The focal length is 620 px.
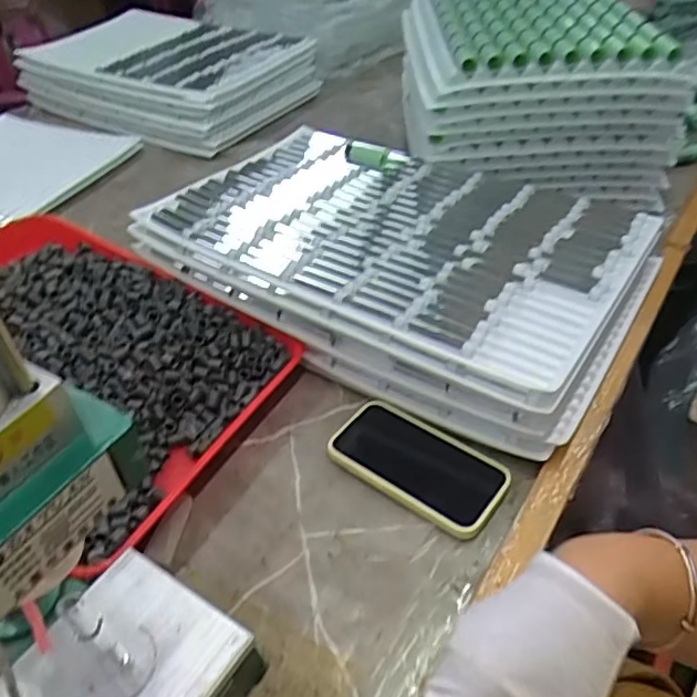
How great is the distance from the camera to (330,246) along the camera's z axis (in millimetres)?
654

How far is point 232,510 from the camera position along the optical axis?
524mm

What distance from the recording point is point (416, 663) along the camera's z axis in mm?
422

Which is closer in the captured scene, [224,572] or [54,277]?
[224,572]

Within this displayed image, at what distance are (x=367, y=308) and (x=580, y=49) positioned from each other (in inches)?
17.18

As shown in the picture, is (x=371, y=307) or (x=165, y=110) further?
(x=165, y=110)

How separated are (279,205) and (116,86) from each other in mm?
569

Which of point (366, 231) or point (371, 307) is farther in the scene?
point (366, 231)

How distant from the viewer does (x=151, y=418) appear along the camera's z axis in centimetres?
56.2

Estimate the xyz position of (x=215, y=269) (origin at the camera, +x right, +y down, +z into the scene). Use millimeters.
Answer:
(-139, -83, 648)

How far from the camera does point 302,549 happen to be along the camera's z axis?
49.5 centimetres

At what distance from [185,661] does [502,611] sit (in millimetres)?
203

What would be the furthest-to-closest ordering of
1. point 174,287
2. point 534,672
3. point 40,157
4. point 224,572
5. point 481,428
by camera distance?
1. point 40,157
2. point 174,287
3. point 481,428
4. point 224,572
5. point 534,672

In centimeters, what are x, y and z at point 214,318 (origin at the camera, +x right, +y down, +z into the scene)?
(-13.7, -3.1, 63.2)

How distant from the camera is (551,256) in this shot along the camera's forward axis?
2.080 feet

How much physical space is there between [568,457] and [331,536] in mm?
206

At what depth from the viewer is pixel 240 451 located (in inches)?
22.61

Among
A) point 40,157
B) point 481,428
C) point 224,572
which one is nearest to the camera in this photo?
point 224,572

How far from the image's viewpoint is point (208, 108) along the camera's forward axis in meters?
1.034

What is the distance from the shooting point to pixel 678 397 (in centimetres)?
89.0

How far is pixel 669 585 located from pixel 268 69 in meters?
1.082

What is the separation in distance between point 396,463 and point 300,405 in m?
0.120

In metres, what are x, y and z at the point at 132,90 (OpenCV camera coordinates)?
(-0.374, -0.446, 1.071)
